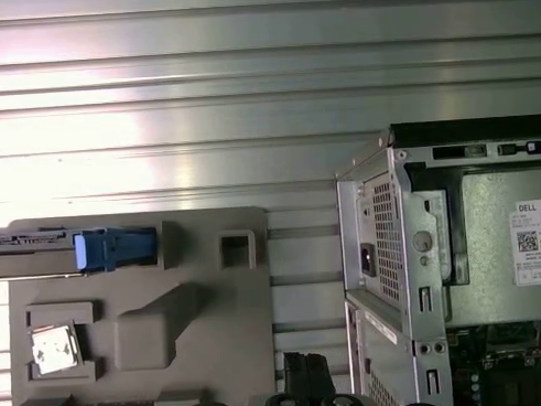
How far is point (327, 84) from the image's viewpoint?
382 mm

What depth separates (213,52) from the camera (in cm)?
38.3

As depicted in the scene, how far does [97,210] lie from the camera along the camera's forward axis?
1.230 ft

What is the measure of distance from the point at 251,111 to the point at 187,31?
3.59 inches

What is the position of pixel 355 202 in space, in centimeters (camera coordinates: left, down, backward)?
(-7.1, 0.0, -36.4)

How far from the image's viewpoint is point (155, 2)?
38.5 cm

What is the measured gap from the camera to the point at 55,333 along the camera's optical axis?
1.143 ft

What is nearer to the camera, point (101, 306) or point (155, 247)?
point (155, 247)

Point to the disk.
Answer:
(30, 250)

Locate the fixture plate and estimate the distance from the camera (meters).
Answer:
[147,322], 0.226 meters

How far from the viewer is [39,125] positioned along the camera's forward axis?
14.92 inches

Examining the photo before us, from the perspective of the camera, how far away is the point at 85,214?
374mm

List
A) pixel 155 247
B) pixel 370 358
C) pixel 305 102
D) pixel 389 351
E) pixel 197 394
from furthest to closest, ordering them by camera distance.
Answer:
1. pixel 305 102
2. pixel 197 394
3. pixel 155 247
4. pixel 370 358
5. pixel 389 351

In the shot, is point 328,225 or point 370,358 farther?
point 328,225

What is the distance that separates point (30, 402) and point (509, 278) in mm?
363

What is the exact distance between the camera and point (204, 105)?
1.248 feet

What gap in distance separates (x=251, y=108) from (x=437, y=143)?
0.204 m

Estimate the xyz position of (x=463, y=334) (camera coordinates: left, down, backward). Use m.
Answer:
(-0.156, 0.107, -0.347)

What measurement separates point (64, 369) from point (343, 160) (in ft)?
0.939
